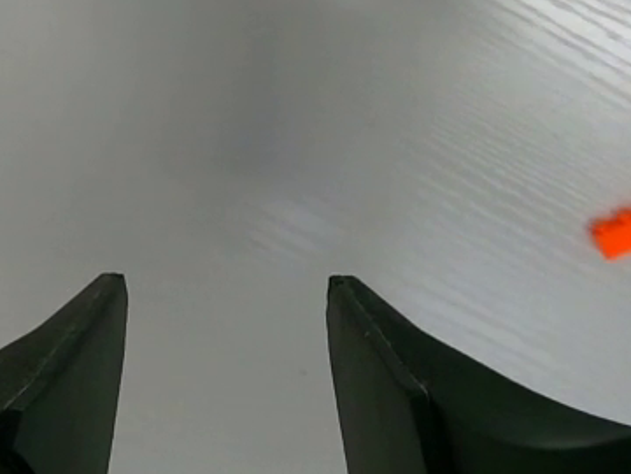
What is the depth value of pixel x=11, y=171? Use centimeters. Number only.
Answer: 27.1
Estimate how far from the lens pixel x=617, y=288 is. Use centimeters. Number only.
Answer: 25.6
Depth estimate for pixel x=190, y=111, please. Use centimeters. Number only.
Answer: 25.0
Who is nearer to the camera, pixel x=460, y=241 or pixel x=411, y=383?
Answer: pixel x=411, y=383
